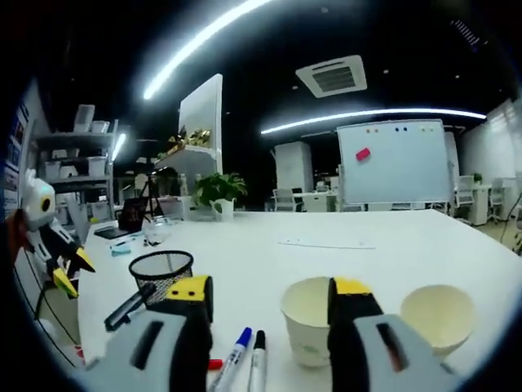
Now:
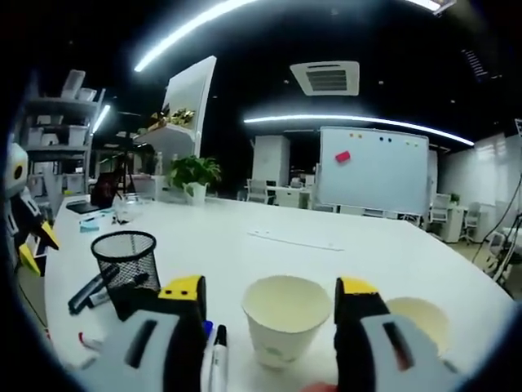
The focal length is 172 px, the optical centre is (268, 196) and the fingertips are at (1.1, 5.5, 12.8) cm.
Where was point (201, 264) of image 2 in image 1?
[237, 275]
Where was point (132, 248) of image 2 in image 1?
[169, 266]
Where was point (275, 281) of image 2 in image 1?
[309, 283]
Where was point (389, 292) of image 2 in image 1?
[420, 283]
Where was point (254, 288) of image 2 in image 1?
[291, 292]
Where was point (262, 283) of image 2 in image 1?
[297, 287]
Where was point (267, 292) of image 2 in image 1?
[303, 295]
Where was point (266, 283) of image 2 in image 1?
[301, 286]
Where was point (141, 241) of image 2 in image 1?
[178, 259]
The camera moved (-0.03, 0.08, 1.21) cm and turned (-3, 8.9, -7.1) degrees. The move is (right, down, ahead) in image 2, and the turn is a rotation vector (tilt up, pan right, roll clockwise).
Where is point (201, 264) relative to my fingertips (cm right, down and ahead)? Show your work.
In image 1: (237, 275)
Lens distortion: too large to triangulate
Estimated depth ≈ 30.9 cm
Right of the camera ≈ -13.6 cm
Down from the camera ≈ 13.6 cm
From the fingertips = (right, down, depth) − fingertips = (-13.6, 13.6, 30.9) − (1.1, 5.5, 12.8) = (-14.7, 8.1, 18.1) cm
Between the fingers? no
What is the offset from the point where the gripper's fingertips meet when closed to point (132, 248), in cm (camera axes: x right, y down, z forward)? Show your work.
In image 1: (169, 266)
Lens distortion: too large to triangulate
Estimated depth ≈ 17.3 cm
Right of the camera ≈ -18.7 cm
Down from the camera ≈ 7.2 cm
From the fingertips = (right, down, depth) − fingertips = (-18.7, 7.2, 17.3) − (1.1, 5.5, 12.8) = (-19.8, 1.7, 4.5) cm
Between the fingers? no
